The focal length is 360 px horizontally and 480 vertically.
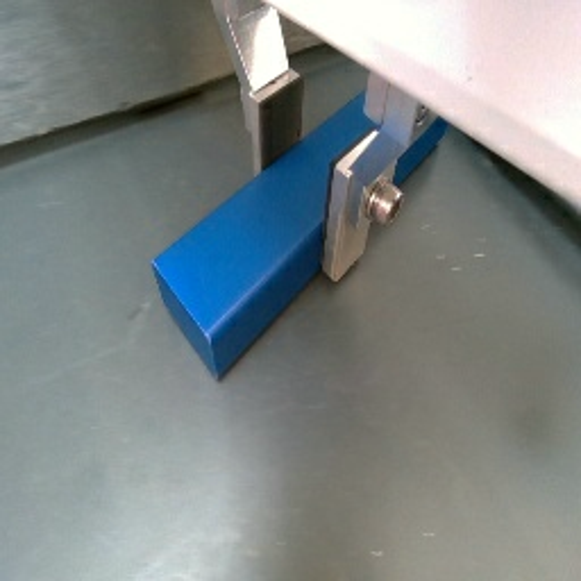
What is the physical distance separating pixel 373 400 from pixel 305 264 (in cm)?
4.6

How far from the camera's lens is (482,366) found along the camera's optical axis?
0.13m

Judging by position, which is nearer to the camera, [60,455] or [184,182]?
[60,455]

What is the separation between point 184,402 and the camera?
0.12 meters

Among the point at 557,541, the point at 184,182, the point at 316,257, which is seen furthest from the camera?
the point at 184,182

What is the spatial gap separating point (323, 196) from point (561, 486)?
109 millimetres

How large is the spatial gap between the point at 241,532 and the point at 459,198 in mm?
145

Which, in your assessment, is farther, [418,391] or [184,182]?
[184,182]

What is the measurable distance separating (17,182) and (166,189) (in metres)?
0.07

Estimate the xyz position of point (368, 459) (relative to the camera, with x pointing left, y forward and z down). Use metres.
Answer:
(-0.027, 0.113, 0.040)

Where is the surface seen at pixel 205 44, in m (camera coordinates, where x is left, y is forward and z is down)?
(0.042, 0.188, -0.099)

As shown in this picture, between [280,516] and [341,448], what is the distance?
0.03m

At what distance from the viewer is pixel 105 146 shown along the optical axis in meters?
0.18

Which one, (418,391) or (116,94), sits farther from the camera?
(116,94)

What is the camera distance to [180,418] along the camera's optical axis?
0.383 ft

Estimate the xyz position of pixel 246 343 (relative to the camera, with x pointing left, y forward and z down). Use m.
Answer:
(0.014, 0.130, 0.014)

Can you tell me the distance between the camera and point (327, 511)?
4.16 inches

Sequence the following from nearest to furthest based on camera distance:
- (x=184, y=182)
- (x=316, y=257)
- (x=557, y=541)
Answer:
1. (x=557, y=541)
2. (x=316, y=257)
3. (x=184, y=182)

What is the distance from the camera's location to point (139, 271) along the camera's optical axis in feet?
0.47

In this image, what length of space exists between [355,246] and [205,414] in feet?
0.24

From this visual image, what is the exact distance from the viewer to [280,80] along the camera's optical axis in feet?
0.46

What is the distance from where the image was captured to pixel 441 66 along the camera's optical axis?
66mm

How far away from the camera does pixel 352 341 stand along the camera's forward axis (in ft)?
0.43
